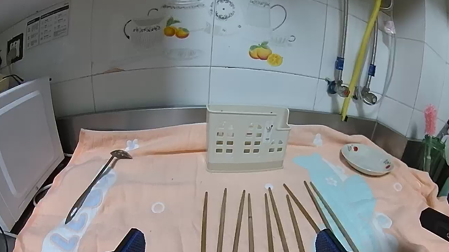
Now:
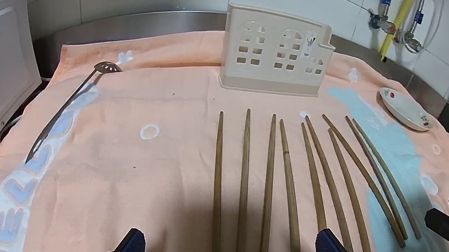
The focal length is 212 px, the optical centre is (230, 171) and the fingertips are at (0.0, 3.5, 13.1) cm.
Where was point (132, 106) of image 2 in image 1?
[143, 189]
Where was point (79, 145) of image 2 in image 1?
[109, 215]
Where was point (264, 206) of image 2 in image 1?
out of view
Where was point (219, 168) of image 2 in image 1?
[204, 232]
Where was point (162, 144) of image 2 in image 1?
[167, 216]
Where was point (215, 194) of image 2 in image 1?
[201, 249]
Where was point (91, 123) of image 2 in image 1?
[116, 200]
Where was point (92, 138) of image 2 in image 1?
[118, 211]
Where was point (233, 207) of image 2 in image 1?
out of view
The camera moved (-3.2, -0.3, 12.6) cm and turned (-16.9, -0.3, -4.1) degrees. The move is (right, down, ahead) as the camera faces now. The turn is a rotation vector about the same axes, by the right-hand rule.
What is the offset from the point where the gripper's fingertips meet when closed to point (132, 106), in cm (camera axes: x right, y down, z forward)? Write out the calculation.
In image 1: (143, 189)
Lens distortion: too large to triangulate
Depth ≈ 25.9 cm
Right of the camera ≈ -13.4 cm
Down from the camera ≈ -8.8 cm
From the fingertips = (right, down, depth) - fingertips = (-13.4, -8.8, 25.9) - (0.0, 3.5, 13.1) = (-13.4, -12.3, 12.8) cm
Between the fingers? no
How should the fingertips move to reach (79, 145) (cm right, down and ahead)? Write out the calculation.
In image 1: (109, 215)
Lens distortion: too large to triangulate
Depth ≈ 21.0 cm
Right of the camera ≈ -18.4 cm
Down from the camera ≈ -3.1 cm
From the fingertips = (right, down, depth) - fingertips = (-18.4, -3.1, 21.0) - (0.0, 3.5, 13.1) = (-18.4, -6.6, 7.9) cm
Between the fingers? no
